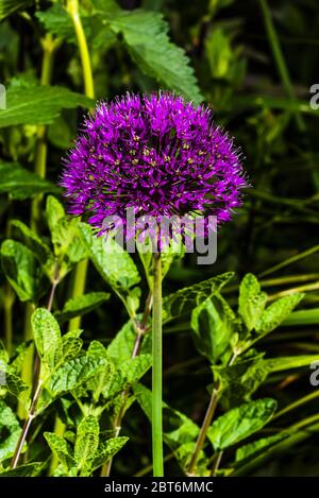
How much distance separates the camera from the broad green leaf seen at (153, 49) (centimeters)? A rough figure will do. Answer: The camera is 83 centimeters from the broad green leaf seen at (153, 49).
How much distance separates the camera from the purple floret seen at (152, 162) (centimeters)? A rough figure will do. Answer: The camera is 62 centimeters from the purple floret seen at (152, 162).
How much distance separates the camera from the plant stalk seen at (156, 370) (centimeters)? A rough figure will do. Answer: The camera is 63 centimeters from the plant stalk seen at (156, 370).
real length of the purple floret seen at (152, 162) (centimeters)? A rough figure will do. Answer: around 8 centimeters
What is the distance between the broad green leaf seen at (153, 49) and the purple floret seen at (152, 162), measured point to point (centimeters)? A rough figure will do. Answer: approx 22 centimeters
